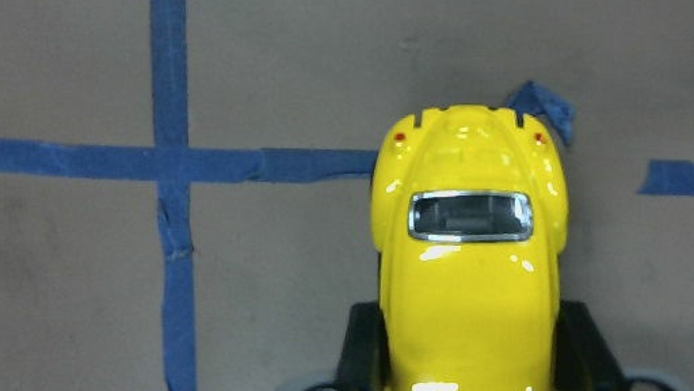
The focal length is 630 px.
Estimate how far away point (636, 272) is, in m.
0.18
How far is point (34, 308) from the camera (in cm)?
19.1
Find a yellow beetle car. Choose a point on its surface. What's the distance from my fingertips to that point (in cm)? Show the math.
Where the fingertips would meet: pixel (469, 344), depth ≈ 16.0 cm
Yellow beetle car: pixel (468, 197), depth ≈ 14.4 cm
Ahead = object depth - fingertip depth = 14.4 - 16.0 = -1.6 cm
Right of the fingertips ≈ -0.1 cm
Down from the fingertips ≈ -4.0 cm
Distance = √(ahead² + right² + down²) = √((-1.6)² + (-0.1)² + (-4.0)²) = 4.3 cm
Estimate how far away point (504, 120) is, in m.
0.15
